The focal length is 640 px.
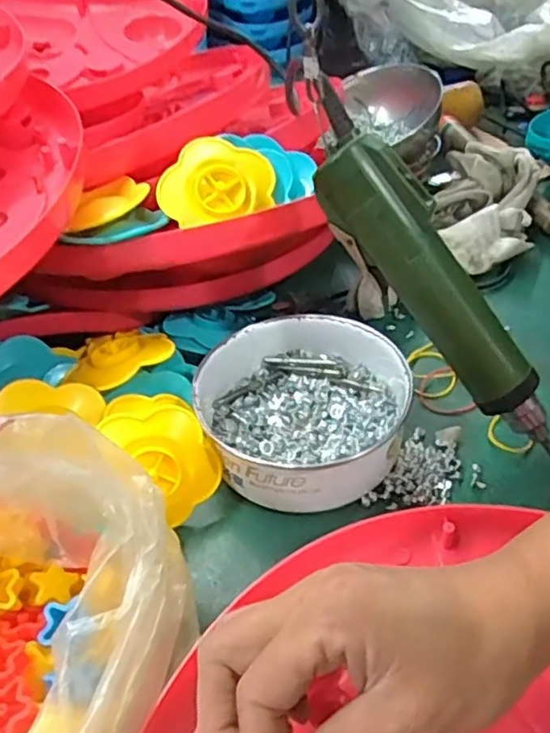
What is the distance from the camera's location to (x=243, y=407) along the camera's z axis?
0.466m

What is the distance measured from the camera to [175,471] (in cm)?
39.3

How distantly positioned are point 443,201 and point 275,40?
394mm

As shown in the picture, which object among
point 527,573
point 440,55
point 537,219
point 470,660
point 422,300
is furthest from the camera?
point 440,55

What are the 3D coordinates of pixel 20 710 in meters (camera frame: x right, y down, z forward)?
(-0.107, 0.145, 0.263)

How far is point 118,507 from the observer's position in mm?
316

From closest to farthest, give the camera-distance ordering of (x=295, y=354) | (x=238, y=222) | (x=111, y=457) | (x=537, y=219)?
1. (x=111, y=457)
2. (x=238, y=222)
3. (x=295, y=354)
4. (x=537, y=219)

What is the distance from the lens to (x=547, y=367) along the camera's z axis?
48.4cm

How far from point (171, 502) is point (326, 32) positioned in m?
0.760

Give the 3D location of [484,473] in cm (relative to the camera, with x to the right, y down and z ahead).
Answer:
(14.1, 7.2, 41.9)

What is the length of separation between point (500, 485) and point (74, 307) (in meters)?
0.340

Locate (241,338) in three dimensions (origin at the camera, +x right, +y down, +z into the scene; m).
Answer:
(-0.024, -0.020, 0.469)

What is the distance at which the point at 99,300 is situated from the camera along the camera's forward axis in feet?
1.640

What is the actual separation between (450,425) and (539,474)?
0.226 feet

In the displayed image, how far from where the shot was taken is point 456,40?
803 mm

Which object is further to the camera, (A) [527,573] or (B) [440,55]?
(B) [440,55]

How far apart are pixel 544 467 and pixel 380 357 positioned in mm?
135

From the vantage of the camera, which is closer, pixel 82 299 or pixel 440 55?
pixel 82 299

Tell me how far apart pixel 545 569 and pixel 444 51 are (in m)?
0.767

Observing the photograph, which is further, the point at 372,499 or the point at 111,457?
the point at 372,499

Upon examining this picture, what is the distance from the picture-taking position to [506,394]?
39.4 centimetres

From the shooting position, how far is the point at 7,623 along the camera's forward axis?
0.303 metres

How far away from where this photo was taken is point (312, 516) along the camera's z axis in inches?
15.86
